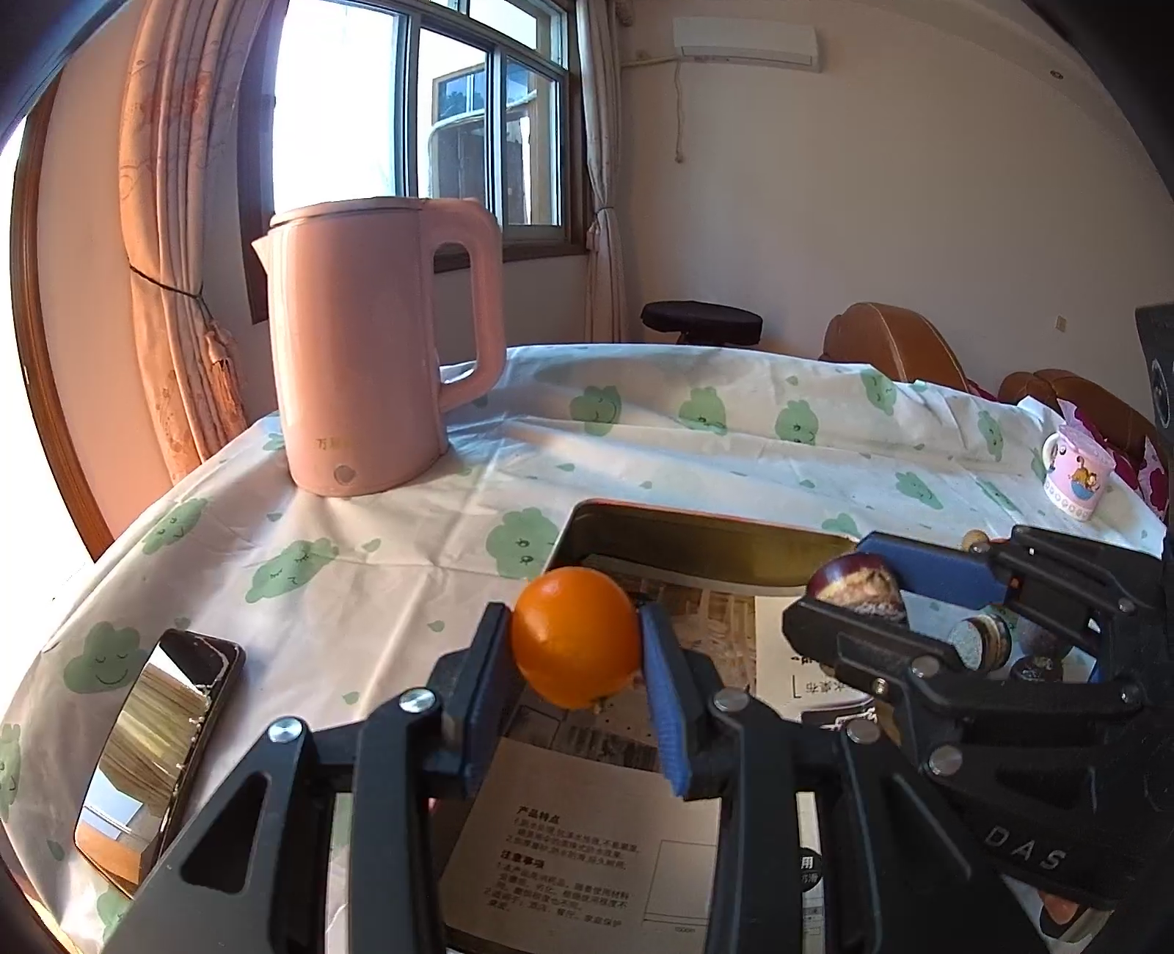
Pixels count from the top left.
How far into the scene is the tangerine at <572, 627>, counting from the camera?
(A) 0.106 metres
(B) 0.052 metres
A

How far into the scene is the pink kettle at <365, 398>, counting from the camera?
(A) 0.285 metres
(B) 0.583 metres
A

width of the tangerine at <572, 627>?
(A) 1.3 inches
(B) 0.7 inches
A

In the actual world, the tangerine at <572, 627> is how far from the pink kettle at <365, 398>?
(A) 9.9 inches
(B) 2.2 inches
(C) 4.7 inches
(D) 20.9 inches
A

